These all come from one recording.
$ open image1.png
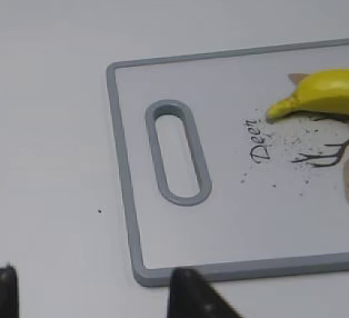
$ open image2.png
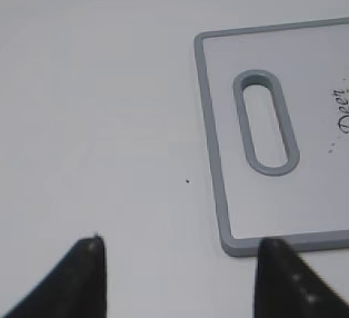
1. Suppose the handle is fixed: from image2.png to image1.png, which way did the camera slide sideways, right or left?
right
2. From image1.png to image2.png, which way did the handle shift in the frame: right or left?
right
